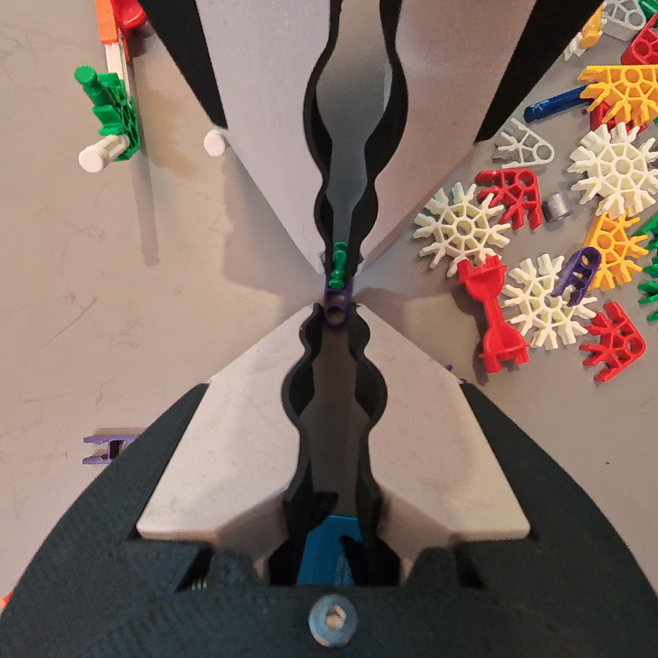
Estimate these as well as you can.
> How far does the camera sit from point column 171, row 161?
~6.3 inches
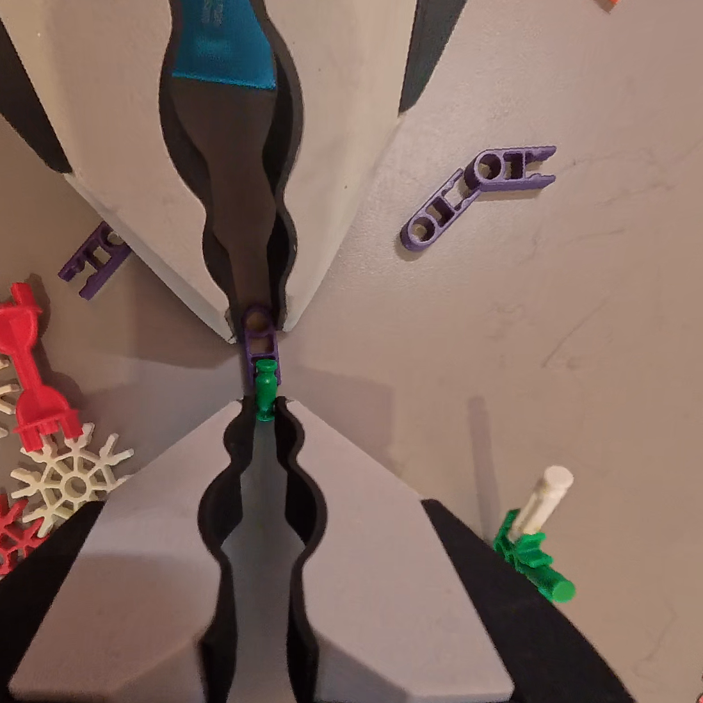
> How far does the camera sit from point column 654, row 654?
~6.9 inches
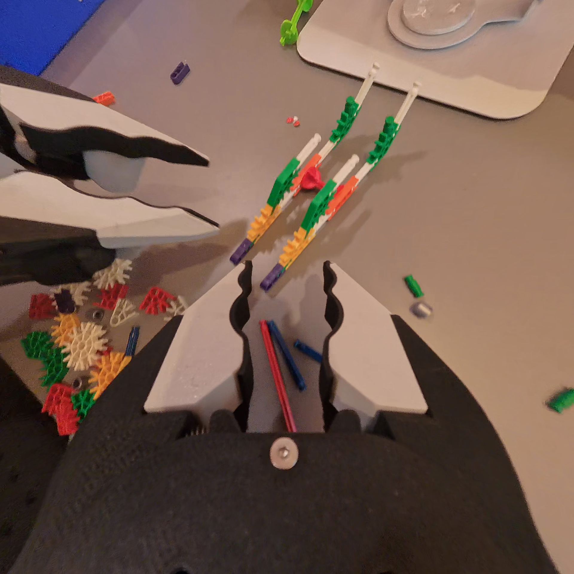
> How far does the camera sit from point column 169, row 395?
~2.5 inches
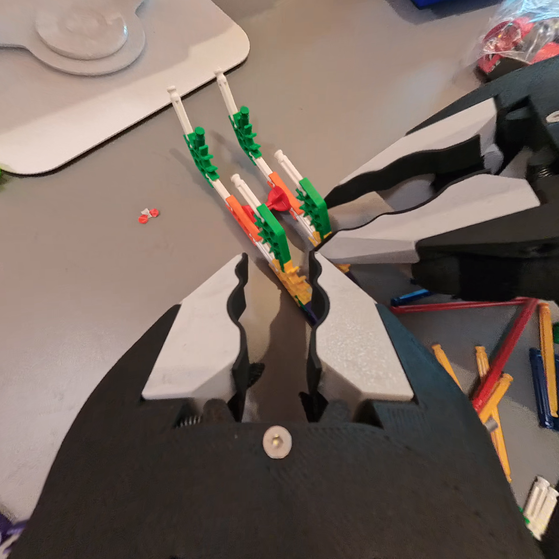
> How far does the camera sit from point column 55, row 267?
~5.9 inches
